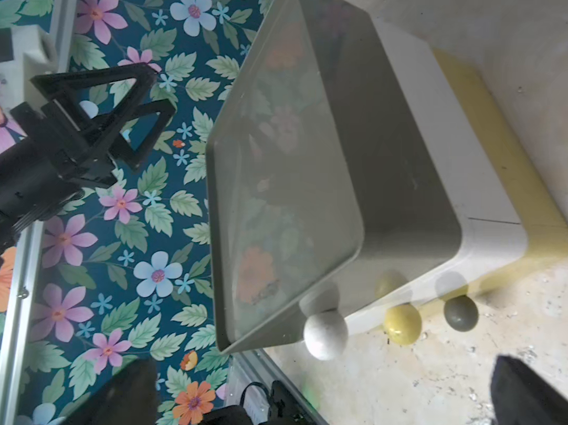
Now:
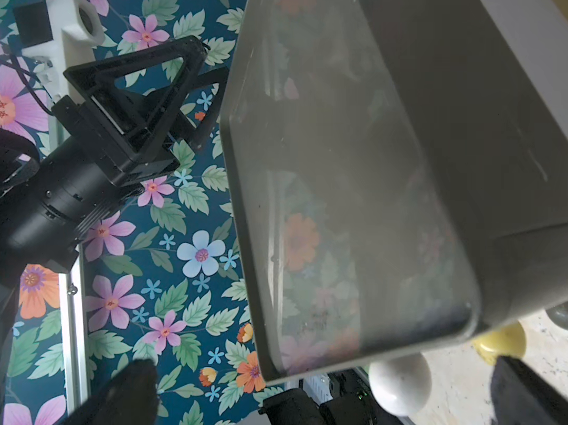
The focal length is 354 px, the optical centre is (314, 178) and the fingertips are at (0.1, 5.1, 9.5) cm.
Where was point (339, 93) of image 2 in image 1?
[301, 133]
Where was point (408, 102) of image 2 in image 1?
[341, 133]
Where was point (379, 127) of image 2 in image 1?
[323, 155]
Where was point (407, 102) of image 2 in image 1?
[340, 133]
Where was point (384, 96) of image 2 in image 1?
[328, 133]
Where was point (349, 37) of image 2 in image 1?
[312, 92]
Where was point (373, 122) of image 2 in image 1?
[320, 153]
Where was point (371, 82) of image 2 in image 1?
[322, 124]
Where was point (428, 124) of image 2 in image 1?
[349, 148]
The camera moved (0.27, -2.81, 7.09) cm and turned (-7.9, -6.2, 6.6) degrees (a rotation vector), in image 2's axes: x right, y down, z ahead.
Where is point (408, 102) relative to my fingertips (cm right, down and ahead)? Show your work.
Same point in image 1: (341, 133)
Lens distortion: small
With the camera's turn undone = (341, 133) rotated by (7.9, 6.2, -6.6) degrees = (373, 76)
Shift in x = 373 - 408 = -35 px
Pixels from centre = 373 - 314 = 59 px
Depth = (focal length * move right - pixels from centre * move ahead) / shift = (354 * 0.27 - 59 * 7.09) / (-35) = (95.58 - 418.31) / (-35) = -322.73 / (-35) = 9.2 cm
Right of the camera: about 2.4 cm
Down from the camera: about -1.8 cm
From the fingertips = (right, down, depth) - fingertips = (2.4, -1.8, 9.2) - (0.1, 5.1, 9.5) = (2.3, -6.9, -0.3) cm
Between the fingers? no
